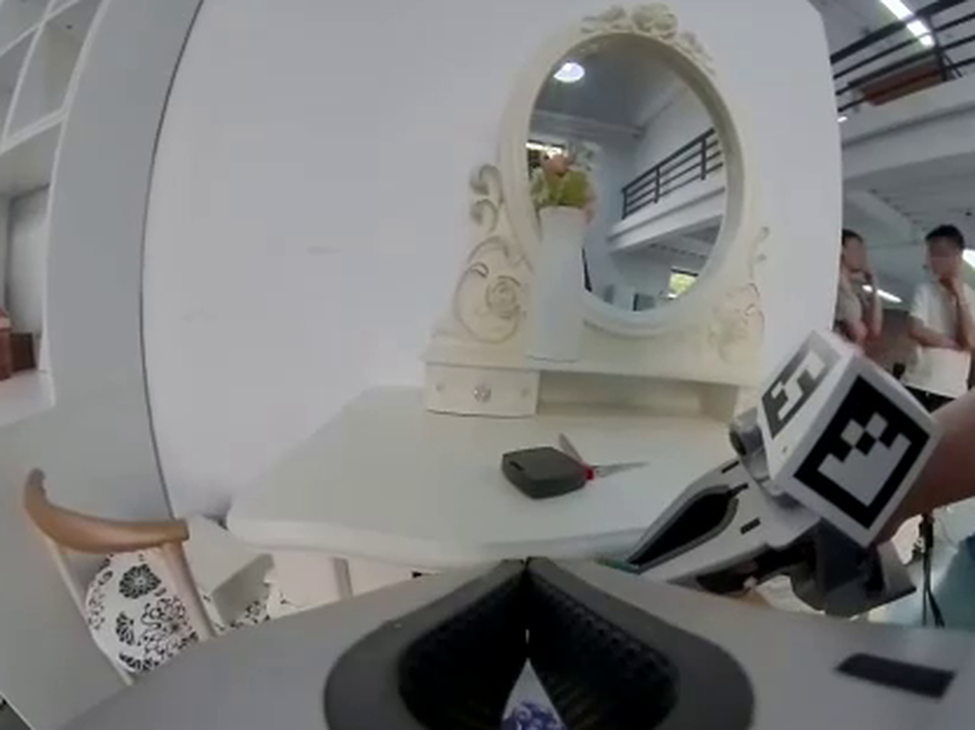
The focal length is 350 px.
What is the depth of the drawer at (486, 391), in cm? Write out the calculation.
Actual size ≈ 16.8 cm
Edges: (427, 388), (537, 395)
Size in pixels = sqrt((537 - 427)^2 + (395 - 388)^2) = 110 px
Distance from the camera = focal length * actual size / size in pixels = 350 * 16.8 / 110 = 53.5 cm
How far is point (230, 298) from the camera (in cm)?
56.3
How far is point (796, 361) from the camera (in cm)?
15.8
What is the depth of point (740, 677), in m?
0.045
